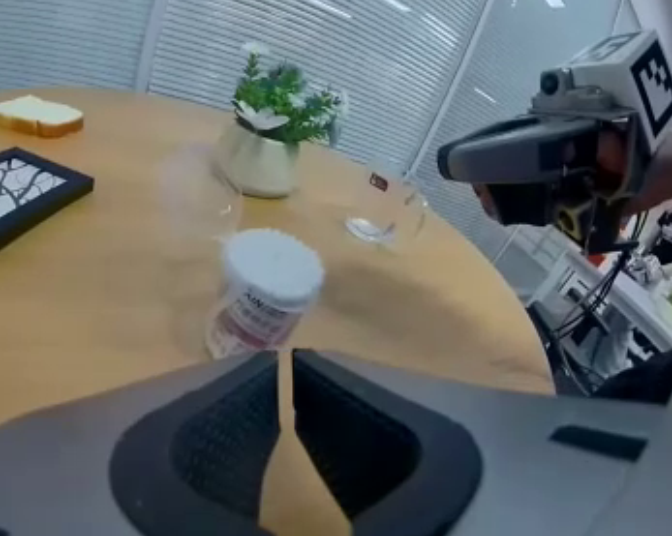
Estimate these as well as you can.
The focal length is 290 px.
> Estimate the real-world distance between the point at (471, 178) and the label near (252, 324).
0.159 m
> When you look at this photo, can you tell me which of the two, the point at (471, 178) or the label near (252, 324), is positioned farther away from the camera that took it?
the point at (471, 178)
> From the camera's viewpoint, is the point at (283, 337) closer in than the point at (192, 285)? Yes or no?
yes
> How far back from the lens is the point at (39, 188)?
0.170 m
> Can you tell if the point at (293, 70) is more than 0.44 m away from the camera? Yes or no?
no
